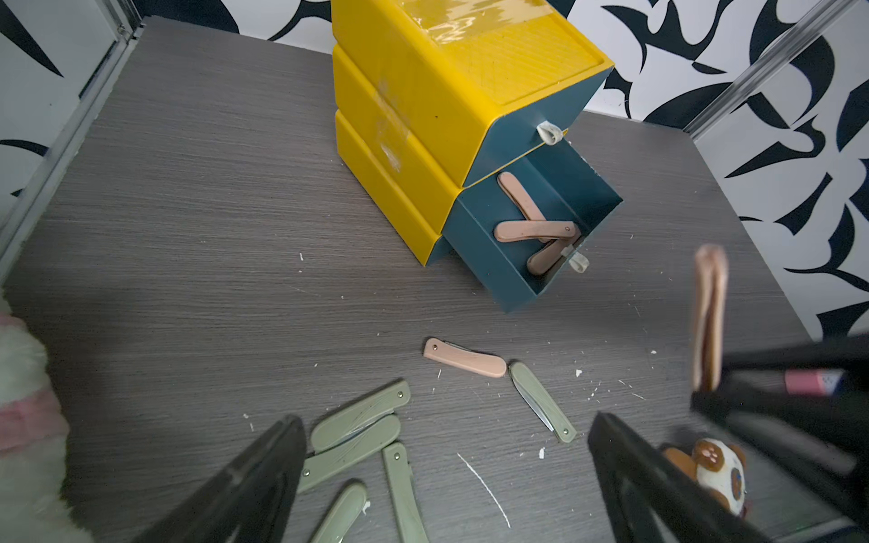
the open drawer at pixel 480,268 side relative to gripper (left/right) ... Right
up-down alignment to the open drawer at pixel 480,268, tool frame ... Down by 56 mm
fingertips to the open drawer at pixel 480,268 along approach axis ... 208 mm
